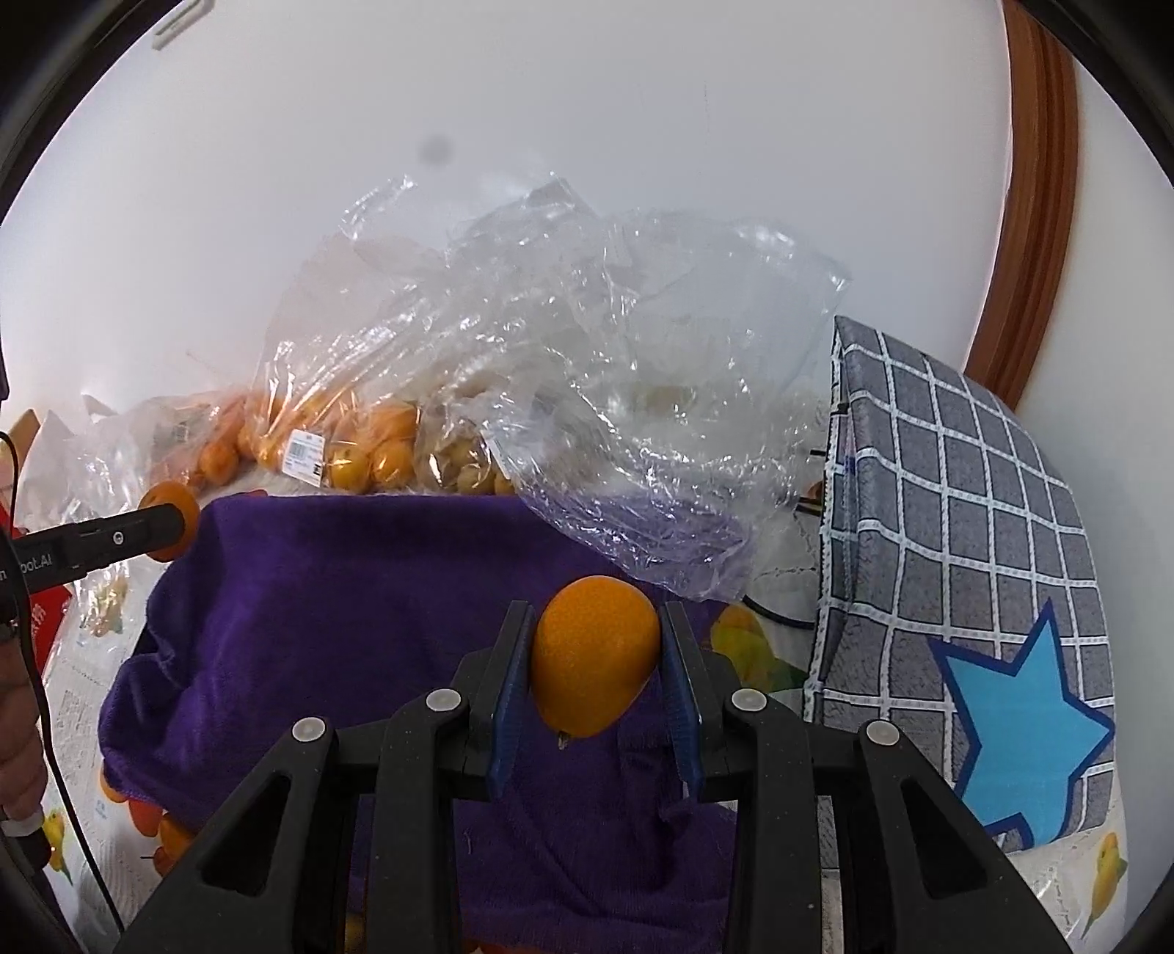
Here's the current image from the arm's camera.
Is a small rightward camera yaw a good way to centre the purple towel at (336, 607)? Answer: no
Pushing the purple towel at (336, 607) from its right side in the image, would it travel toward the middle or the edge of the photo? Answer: the edge
